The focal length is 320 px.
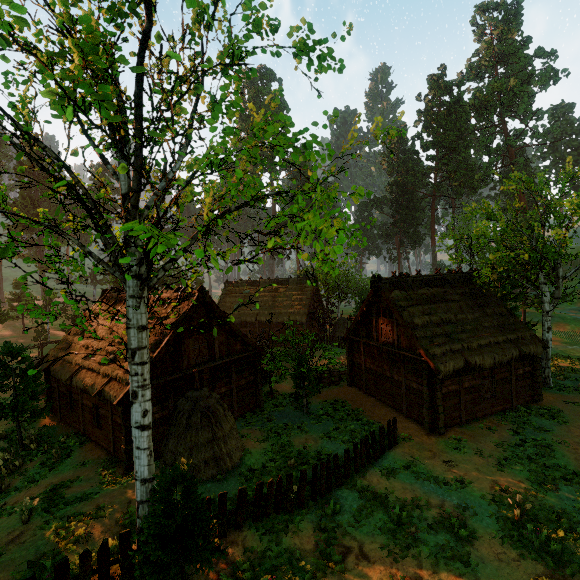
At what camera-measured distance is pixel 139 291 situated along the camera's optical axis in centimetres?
861

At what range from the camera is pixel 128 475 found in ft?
45.6

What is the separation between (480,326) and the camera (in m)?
18.6

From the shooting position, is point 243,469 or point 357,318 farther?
point 357,318

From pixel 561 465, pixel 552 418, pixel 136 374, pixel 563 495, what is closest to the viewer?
pixel 136 374

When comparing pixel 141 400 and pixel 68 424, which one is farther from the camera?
pixel 68 424

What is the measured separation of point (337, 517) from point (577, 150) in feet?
282

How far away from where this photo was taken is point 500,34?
5523cm

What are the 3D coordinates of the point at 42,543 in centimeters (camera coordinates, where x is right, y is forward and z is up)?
(-730, 983, -748)

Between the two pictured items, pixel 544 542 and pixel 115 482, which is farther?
pixel 115 482

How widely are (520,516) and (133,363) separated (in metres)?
13.3

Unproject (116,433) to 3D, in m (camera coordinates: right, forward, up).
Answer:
(-8.34, 15.79, -6.89)

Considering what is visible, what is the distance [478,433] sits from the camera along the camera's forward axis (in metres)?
16.0

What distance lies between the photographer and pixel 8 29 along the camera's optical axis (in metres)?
3.15

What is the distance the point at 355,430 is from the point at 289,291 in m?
23.7

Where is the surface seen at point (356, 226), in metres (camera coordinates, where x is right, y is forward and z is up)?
(1.85, 8.78, 1.77)

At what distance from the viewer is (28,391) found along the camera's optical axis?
718 inches

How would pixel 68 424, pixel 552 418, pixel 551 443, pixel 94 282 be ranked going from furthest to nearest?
pixel 94 282 → pixel 68 424 → pixel 552 418 → pixel 551 443

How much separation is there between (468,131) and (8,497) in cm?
7642

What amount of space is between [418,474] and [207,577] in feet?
28.4

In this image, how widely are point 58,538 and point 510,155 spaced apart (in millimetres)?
72351

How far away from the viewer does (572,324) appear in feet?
127

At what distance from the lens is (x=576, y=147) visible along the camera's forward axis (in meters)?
63.9
